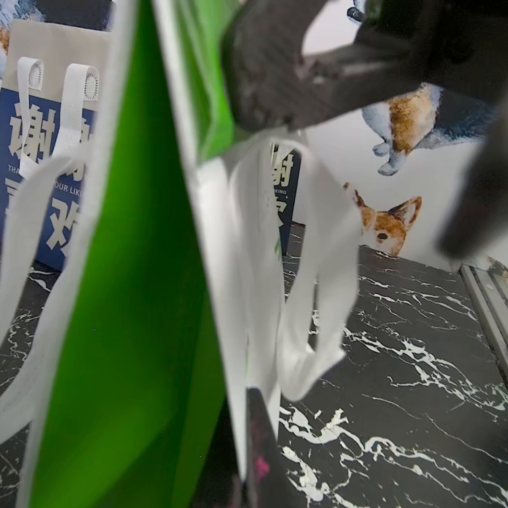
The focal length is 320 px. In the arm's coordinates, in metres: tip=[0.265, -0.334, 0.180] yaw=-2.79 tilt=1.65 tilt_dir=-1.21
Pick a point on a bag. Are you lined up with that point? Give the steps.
Bag: at (58, 56)
Going straight down, the gripper lands: below the picture
Gap right in the picture ≈ -0.208 m
Gap up in the picture ≈ 0.308 m
Picture right, in the arm's axes = (cos(yaw), sin(yaw)) = (cos(-2.79), sin(-2.79)) = (-0.939, -0.344)
Picture up, in the arm's axes = (-sin(yaw), cos(yaw)) = (0.344, -0.939)
Move = gap right · picture right + gap up · picture up = -0.208 · (-0.939, -0.344) + 0.308 · (0.344, -0.939) = (0.301, -0.218) m
Goal = tip + move = (0.265, -0.334) + (0.301, -0.218) = (0.566, -0.552) m
Distance to move = √(0.301² + (-0.218)²) = 0.372 m
Lined up (within 0.02 m)? 0.372 ≥ 0.02, so no
